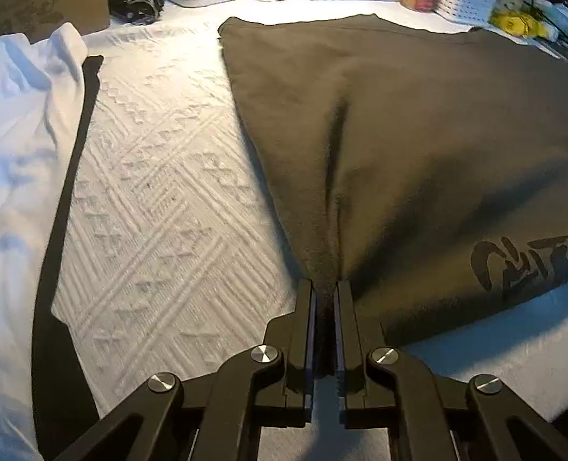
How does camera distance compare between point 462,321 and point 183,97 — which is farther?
point 183,97

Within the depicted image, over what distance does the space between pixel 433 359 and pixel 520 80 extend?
1.033 ft

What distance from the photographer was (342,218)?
0.150m

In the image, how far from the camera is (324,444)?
0.358ft

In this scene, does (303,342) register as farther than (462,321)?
No

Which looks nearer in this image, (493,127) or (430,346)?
(430,346)

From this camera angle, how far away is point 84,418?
0.104m

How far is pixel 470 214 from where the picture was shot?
0.153 meters

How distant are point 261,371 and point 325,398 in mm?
59

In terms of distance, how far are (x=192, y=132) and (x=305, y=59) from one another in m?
0.109

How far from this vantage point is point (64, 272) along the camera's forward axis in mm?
140

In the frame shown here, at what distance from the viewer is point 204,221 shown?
16.4cm

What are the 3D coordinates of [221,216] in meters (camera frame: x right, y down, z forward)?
(-0.032, -0.007, 0.166)

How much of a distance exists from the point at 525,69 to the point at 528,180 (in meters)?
0.233

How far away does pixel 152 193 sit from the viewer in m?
0.172

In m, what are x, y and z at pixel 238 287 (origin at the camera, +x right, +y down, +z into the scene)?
(-0.021, 0.025, 0.146)

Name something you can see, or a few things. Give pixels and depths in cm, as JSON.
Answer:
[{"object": "dark olive-brown garment", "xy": [435, 132], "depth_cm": 18.8}, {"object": "black strip", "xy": [65, 201], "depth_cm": 16.1}, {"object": "white textured tablecloth", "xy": [156, 185], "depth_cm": 17.5}]

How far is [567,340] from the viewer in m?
0.127
